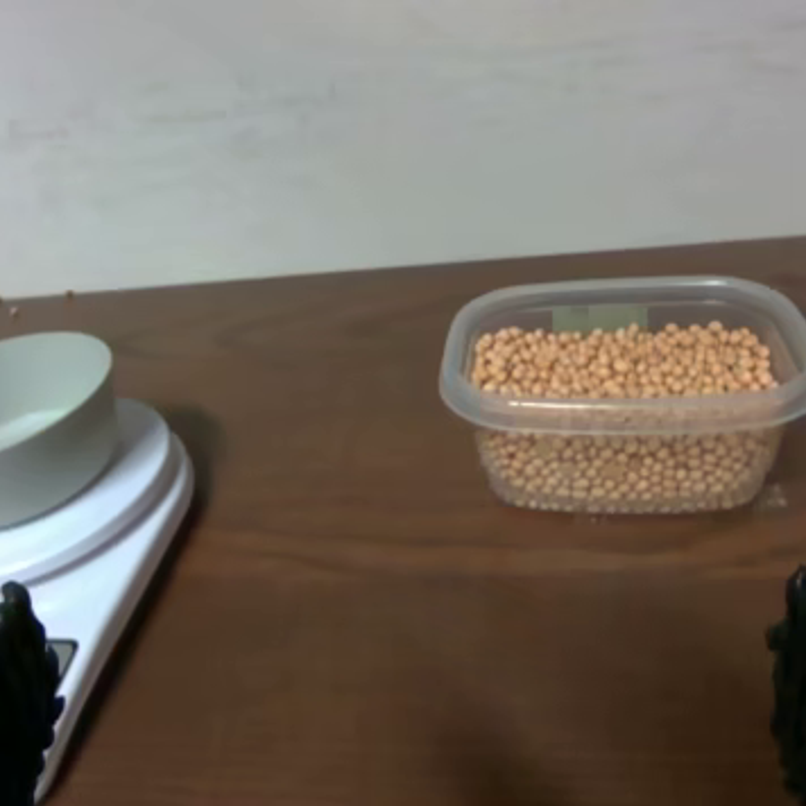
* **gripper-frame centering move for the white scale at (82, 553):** 14.1 centimeters left; 12.2 centimeters down
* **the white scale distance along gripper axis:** 19.3 centimeters
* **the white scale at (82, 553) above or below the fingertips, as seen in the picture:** above
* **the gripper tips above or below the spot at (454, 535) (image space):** below
